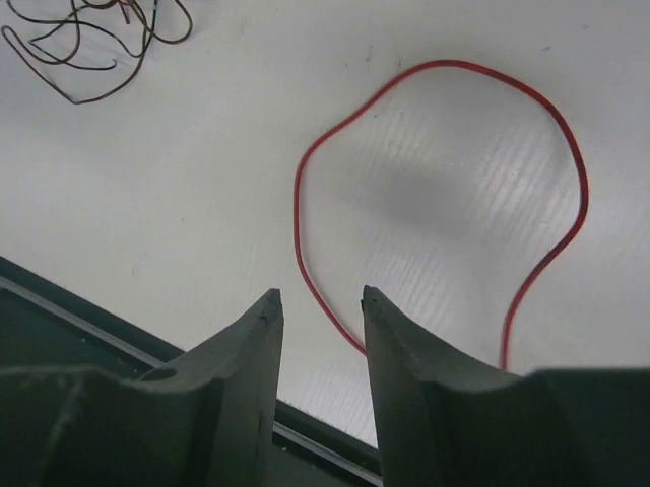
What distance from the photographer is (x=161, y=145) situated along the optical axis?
0.880ft

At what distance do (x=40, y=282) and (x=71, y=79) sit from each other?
0.561ft

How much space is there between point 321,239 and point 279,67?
0.11 metres

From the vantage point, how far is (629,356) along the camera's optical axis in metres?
0.22

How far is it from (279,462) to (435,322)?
0.560ft

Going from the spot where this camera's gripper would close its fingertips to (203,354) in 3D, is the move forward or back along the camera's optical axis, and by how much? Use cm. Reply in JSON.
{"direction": "back", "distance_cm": 6.4}

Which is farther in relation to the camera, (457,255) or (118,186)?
(118,186)

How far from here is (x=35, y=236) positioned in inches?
12.53

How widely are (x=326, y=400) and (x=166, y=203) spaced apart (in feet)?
0.60

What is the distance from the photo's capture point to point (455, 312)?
245 mm

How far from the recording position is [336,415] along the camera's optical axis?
0.29 metres

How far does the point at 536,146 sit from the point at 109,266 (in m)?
0.30

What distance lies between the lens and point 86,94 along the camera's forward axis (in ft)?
0.90

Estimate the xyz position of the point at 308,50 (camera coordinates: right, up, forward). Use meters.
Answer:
(-0.009, 0.114, 0.229)

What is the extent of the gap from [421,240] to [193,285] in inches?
6.54

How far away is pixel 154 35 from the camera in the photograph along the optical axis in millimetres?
249

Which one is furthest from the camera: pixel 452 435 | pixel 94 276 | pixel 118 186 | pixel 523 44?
pixel 94 276

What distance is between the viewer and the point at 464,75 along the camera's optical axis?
21.2 centimetres

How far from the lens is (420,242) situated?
0.24 meters

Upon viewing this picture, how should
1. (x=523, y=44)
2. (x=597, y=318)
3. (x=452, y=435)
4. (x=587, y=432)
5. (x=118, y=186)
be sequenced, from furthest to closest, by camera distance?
(x=118, y=186) > (x=597, y=318) > (x=523, y=44) > (x=452, y=435) > (x=587, y=432)

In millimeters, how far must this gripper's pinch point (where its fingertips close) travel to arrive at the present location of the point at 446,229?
115

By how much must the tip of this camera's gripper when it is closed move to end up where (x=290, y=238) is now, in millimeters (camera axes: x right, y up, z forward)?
(-20, 23, 111)

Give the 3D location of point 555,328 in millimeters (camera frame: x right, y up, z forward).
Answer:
(137, -49, 231)

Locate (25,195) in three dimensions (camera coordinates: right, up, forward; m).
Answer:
(-0.236, 0.040, 0.311)

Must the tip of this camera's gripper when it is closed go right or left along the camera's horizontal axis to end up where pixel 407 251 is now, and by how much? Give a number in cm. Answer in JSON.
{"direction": "right", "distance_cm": 5.3}

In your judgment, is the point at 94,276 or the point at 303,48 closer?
the point at 303,48
